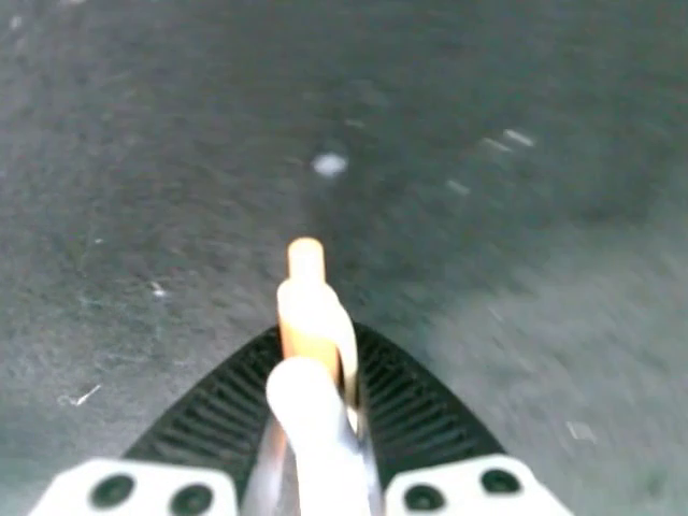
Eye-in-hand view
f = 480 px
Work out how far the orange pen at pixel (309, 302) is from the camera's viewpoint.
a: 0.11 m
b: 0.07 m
a
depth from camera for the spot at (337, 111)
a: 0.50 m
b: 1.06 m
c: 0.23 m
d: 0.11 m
d
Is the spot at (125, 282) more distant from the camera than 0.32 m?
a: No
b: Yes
a
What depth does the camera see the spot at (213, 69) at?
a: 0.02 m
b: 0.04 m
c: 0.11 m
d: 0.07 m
c
